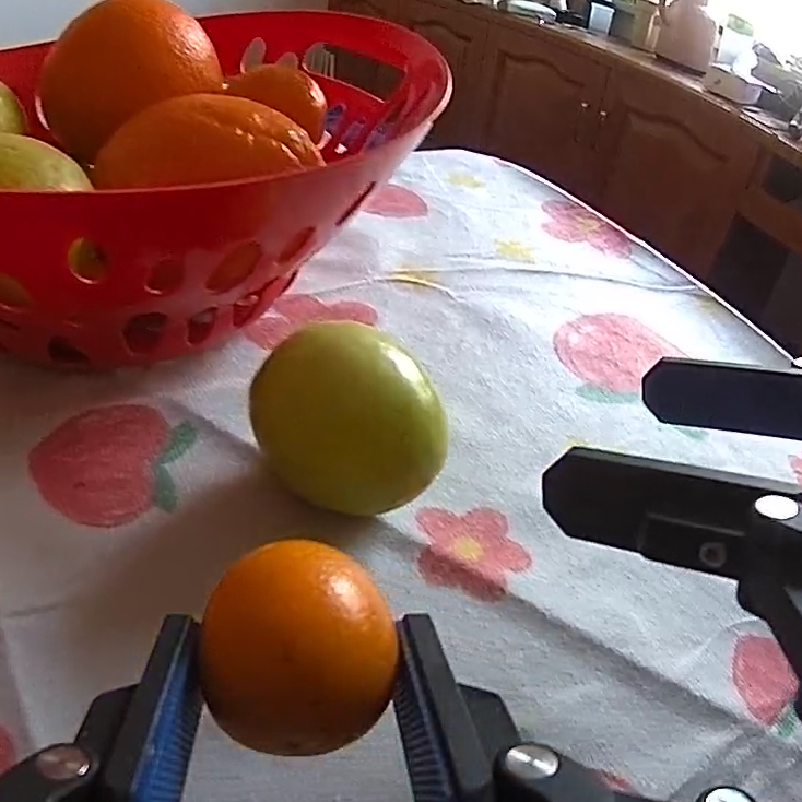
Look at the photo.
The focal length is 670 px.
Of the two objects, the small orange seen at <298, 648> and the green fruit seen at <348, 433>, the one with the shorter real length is the small orange.
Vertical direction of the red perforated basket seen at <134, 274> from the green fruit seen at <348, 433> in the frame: up
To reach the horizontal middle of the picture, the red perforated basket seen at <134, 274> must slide right.
